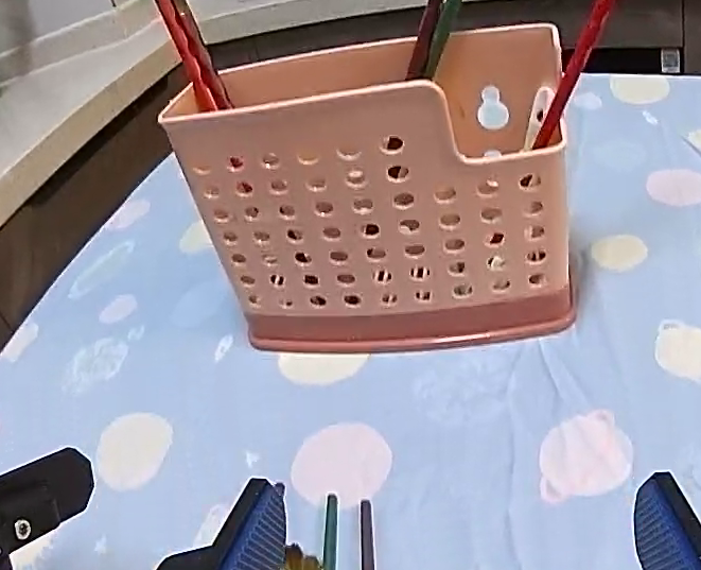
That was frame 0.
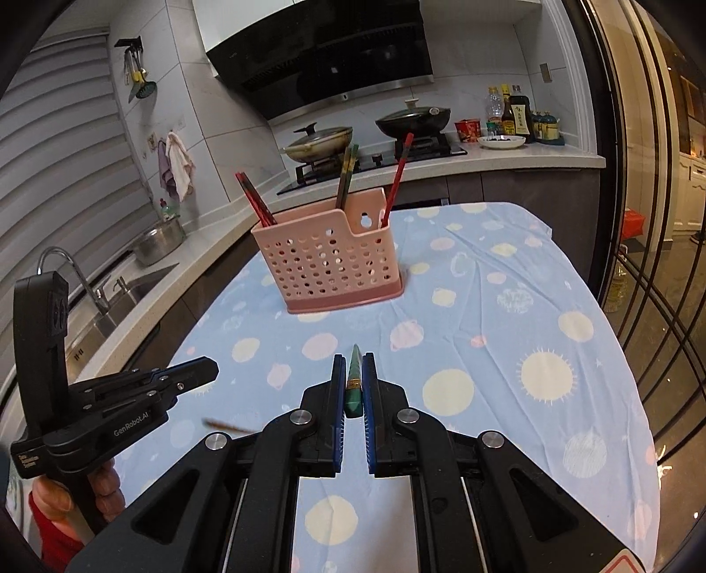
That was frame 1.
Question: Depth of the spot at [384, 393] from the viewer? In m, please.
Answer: 0.09

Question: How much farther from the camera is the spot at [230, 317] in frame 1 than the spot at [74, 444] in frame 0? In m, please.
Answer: 0.11

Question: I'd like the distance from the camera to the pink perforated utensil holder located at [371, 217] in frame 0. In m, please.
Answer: 0.30

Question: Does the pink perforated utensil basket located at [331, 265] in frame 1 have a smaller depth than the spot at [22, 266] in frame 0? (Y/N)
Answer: Y

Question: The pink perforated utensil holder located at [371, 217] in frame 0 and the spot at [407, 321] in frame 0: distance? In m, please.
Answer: 0.07

